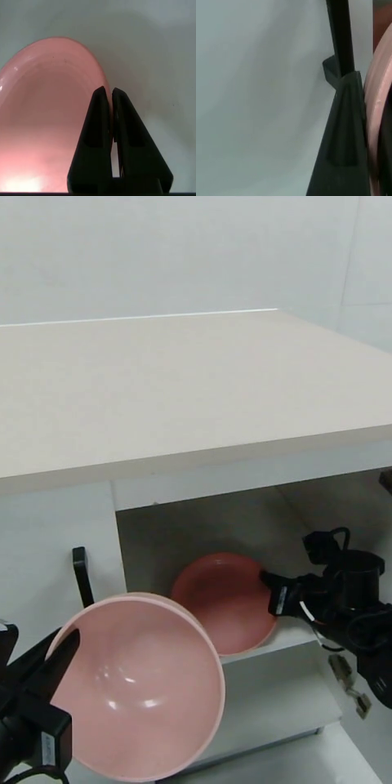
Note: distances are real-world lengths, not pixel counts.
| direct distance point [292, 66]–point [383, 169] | 10 cm |
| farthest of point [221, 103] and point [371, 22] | Point [371, 22] |
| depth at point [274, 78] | 17 cm |
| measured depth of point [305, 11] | 16 cm |
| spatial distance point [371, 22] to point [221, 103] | 11 cm |
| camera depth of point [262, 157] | 21 cm |
